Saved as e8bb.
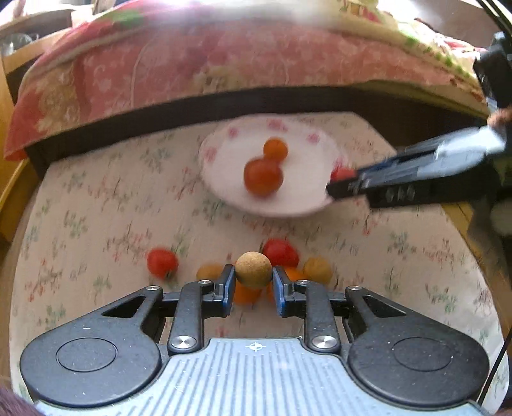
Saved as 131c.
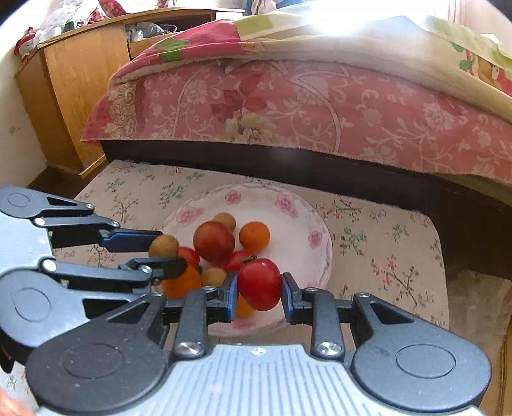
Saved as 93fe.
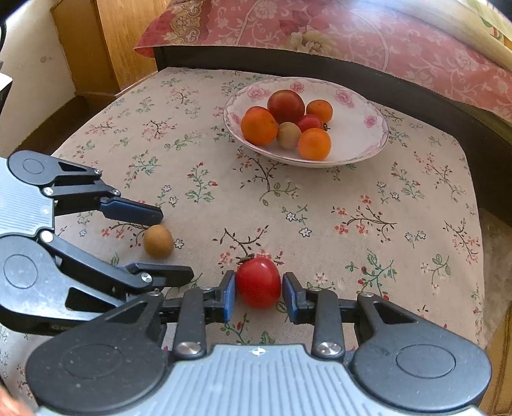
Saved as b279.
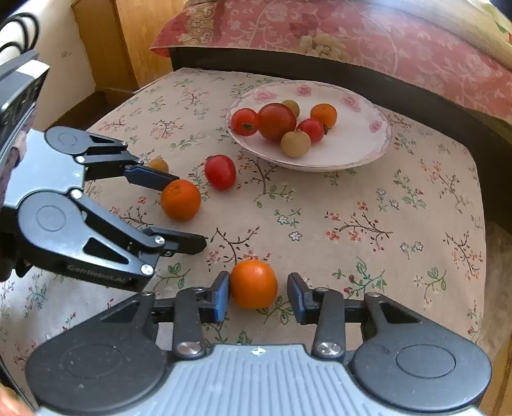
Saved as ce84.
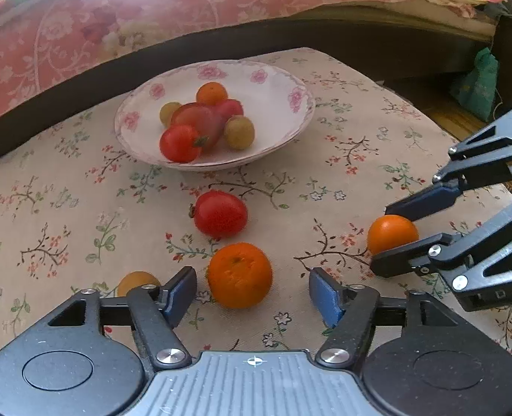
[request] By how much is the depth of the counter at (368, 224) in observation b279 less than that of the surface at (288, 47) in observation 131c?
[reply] 34 mm
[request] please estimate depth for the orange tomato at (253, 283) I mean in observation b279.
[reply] approx. 129 mm
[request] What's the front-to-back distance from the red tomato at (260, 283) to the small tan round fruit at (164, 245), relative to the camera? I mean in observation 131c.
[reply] approx. 43 mm
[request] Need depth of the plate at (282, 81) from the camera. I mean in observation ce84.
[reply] approx. 272 mm
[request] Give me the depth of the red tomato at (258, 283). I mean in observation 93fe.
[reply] approx. 130 mm
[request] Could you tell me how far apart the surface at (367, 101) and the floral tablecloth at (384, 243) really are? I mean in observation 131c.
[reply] approx. 170 mm
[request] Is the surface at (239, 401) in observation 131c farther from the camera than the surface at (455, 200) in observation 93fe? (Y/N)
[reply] N
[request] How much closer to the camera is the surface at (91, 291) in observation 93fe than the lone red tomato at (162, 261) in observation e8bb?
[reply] 106 mm
